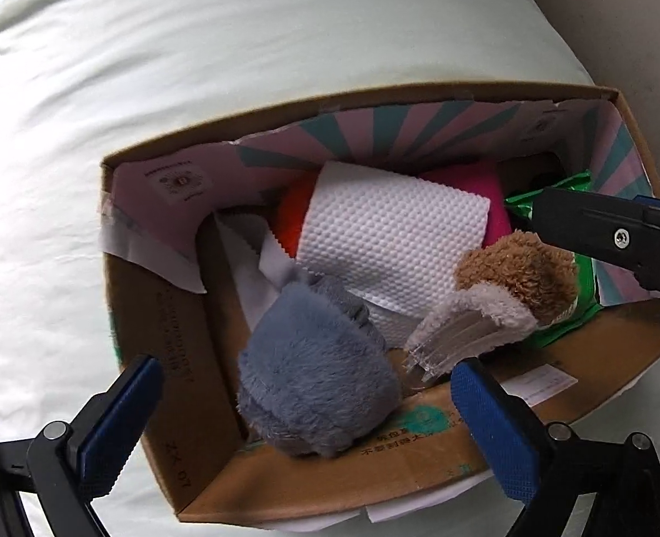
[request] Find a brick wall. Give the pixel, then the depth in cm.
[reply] I can't answer that: there isn't a brick wall in the photo.
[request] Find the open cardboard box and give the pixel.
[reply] (x=209, y=483)
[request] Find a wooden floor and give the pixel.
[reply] I can't tell, because I don't see any wooden floor.
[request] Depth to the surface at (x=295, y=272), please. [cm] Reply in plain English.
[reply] 16.8 centimetres.
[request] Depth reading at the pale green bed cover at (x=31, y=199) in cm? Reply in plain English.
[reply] I'd say 22.1 centimetres.
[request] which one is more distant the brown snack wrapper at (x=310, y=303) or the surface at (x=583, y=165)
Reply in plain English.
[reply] I can't see the brown snack wrapper here.
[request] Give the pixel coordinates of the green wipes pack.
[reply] (x=588, y=284)
